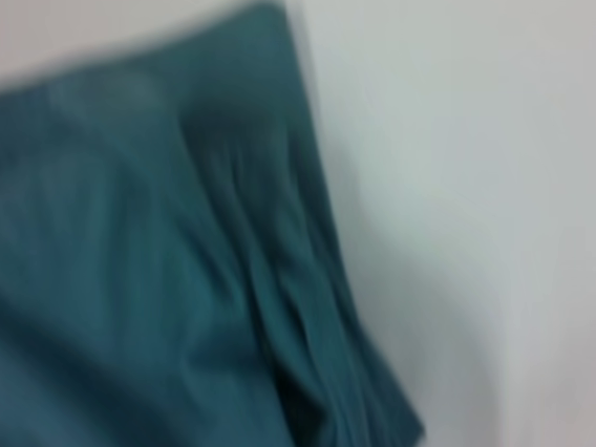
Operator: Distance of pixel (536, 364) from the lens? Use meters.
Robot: 0.236 metres
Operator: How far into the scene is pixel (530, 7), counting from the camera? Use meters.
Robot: 0.284 metres
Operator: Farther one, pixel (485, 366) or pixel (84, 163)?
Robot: pixel (84, 163)
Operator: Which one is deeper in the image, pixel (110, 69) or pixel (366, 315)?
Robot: pixel (110, 69)
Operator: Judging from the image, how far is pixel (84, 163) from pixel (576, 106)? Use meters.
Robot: 0.217 metres
